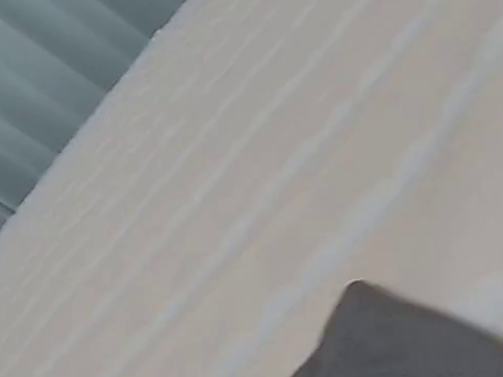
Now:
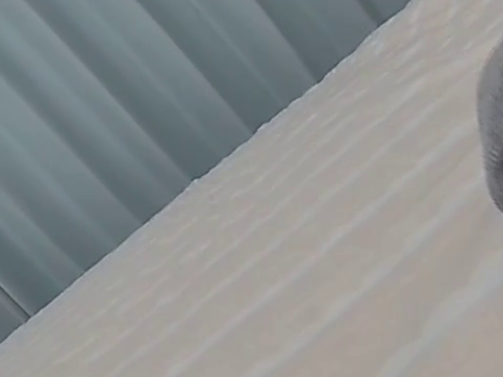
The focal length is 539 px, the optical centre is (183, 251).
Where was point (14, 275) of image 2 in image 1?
out of view
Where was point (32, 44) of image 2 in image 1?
out of view
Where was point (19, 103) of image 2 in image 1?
out of view
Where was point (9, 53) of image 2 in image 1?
out of view
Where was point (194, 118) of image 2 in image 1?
out of view
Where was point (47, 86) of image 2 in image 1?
out of view
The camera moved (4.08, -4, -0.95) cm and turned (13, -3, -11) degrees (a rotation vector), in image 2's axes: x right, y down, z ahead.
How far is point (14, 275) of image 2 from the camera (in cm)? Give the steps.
Match in image 1: out of view, so can't triangulate
Depth by eye ≈ 146.8 cm
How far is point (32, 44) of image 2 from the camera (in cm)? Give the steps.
Match in image 1: out of view, so can't triangulate
Depth by eye ≈ 127.8 cm
